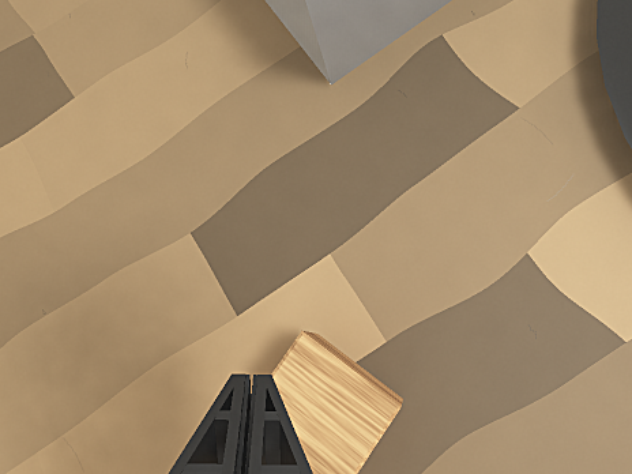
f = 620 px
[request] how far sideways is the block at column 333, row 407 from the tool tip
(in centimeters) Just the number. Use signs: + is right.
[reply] 2.2
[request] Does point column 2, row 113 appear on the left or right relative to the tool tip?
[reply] left
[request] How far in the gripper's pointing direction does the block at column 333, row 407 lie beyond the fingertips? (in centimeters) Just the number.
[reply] 4.8
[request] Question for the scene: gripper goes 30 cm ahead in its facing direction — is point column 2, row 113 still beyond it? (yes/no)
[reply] no
